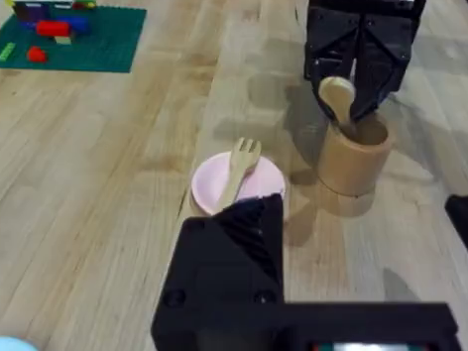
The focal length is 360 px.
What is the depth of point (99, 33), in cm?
46.3
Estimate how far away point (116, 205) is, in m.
0.29
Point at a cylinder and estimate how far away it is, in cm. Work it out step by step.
Position in the image: (353, 157)
Edges: (323, 143), (384, 162)
Size in pixels = √((384 - 323)² + (162 - 143)²) = 64 px
True size ≈ 5.4 cm
Depth = focal length × true size / size in pixels = 360 × 5.4 / 64 = 30.4 cm
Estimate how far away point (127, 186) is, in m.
0.31
